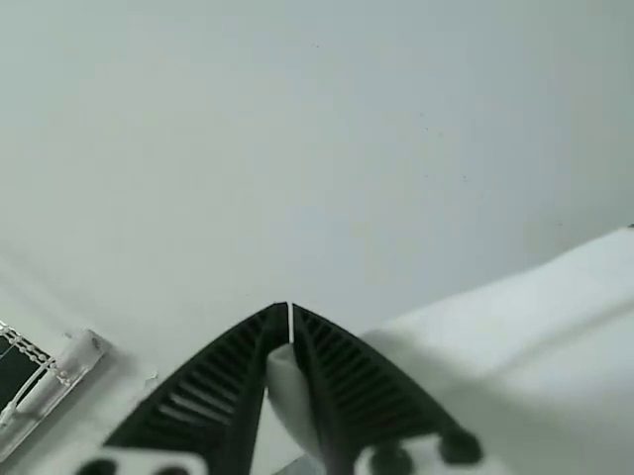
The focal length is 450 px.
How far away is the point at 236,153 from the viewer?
15.49 inches

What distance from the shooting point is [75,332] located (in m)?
0.443

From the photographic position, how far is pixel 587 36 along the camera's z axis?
1.141ft

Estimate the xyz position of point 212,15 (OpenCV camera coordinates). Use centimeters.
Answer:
(-8.5, -18.2, 36.8)

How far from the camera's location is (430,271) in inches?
16.54

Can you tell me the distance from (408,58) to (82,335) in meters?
0.393

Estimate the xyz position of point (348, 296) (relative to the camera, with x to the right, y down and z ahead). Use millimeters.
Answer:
(30, 57, 432)

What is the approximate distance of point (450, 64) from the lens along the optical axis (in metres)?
0.362

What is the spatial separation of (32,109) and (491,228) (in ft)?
1.391

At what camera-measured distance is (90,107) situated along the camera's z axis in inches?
15.58

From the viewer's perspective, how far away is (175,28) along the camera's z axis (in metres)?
0.372

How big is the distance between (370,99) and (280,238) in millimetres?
146

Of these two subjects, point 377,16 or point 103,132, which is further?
point 103,132

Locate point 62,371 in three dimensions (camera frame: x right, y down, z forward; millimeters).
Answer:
(-244, 129, 432)

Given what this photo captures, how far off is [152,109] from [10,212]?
173 millimetres

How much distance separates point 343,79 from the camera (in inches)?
14.69

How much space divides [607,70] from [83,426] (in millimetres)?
604

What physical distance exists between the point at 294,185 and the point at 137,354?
23.9 cm

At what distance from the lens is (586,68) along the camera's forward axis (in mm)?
356
